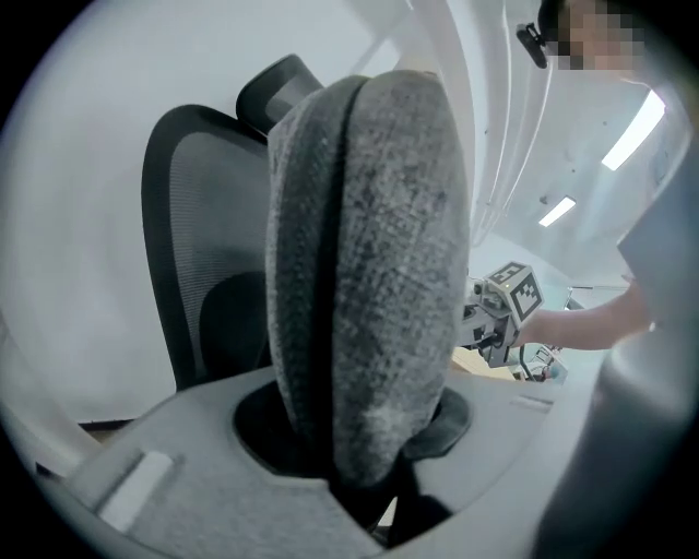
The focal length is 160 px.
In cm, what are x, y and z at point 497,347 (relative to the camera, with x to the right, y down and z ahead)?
(24.0, 11.4, 20.2)

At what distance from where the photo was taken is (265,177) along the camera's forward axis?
0.243 metres

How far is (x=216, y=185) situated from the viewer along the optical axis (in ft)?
0.603

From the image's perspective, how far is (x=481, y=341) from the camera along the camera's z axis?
0.190 m

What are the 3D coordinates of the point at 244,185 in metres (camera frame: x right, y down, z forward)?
(-0.167, -0.147, 0.216)

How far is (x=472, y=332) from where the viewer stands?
0.614 feet

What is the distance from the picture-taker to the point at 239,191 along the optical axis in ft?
0.700

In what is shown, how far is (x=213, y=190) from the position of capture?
18.2 cm

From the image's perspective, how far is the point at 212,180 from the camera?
0.177 metres

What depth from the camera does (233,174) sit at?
198mm

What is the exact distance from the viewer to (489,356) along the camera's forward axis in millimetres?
197
